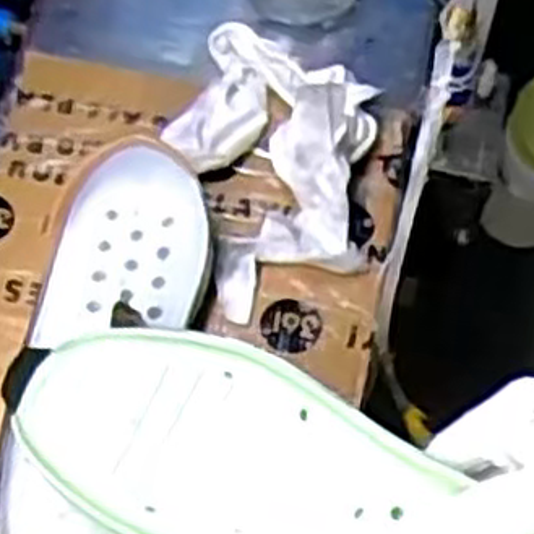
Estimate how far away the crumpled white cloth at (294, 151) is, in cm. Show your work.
Endpoints: (239, 22), (239, 327)
Real size ≈ 16.7 cm
Apparent size = 327 − 22 = 305 px
Focal length ≈ 1120 px
Depth = focal length × real size ÷ apparent size = 1120 × 16.7 ÷ 305 = 61.3 cm
